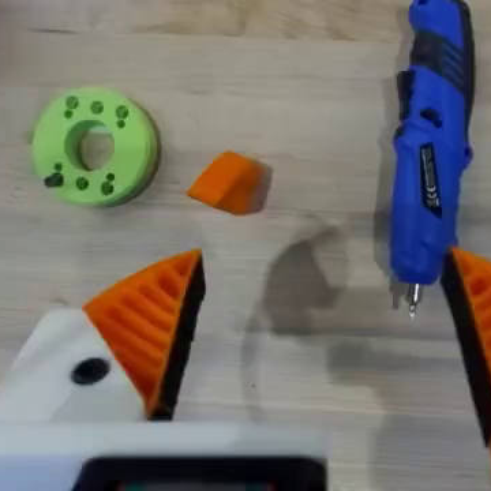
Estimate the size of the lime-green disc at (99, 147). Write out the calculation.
Real span: about 9.3 cm
Opposite edges: (32, 147), (158, 147)
Span in the image = 158 - 32 = 126 px
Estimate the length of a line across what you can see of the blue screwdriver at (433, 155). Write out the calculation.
Real span: about 5.1 cm
Opposite edges: (396, 154), (470, 157)
Span in the image = sqrt((470 - 396)^2 + (157 - 154)^2) = 74 px
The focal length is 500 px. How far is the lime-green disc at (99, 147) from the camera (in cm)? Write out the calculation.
Distance from the camera = focal length * real span / span in the image = 500 * 9.3 / 126 = 36.9 cm
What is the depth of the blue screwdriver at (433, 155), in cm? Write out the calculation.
Distance from the camera = focal length * real span / span in the image = 500 * 5.1 / 74 = 34.5 cm
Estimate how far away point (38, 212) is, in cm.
38.9
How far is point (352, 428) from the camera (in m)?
0.38
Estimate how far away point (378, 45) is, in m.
0.38
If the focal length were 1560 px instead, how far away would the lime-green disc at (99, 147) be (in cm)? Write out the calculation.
Distance from the camera = focal length * real span / span in the image = 1560 * 9.3 / 126 = 115.1 cm
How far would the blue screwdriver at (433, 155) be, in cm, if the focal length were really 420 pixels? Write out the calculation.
Distance from the camera = focal length * real span / span in the image = 420 * 5.1 / 74 = 28.9 cm
